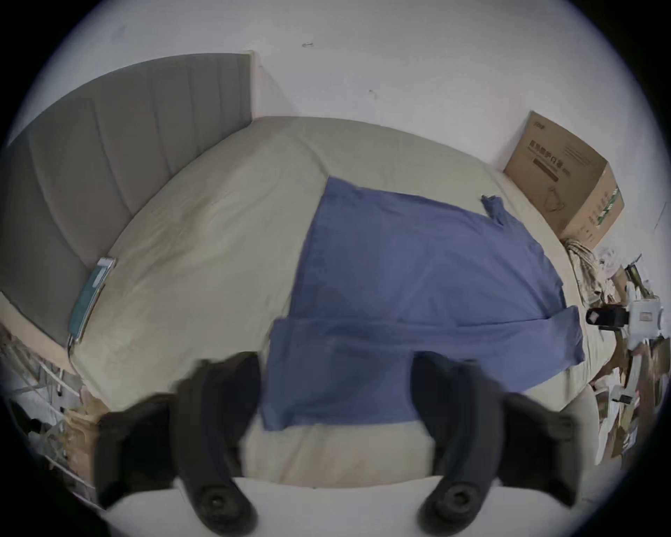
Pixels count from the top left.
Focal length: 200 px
Given 9.9 cm, is pixel (x=330, y=404) nearer the camera than that?

No.

Could you estimate how far pixel (x=501, y=242) is from the camera?

Roughly 34.7 cm.

What's the range from the camera to pixel (x=282, y=421)?

Roughly 14.2 cm.

For this image, determine the depth of pixel (x=264, y=280).

Roughly 23.1 cm.

how far is it pixel (x=501, y=242) to pixel (x=378, y=278)

Roughly 34.3 cm.

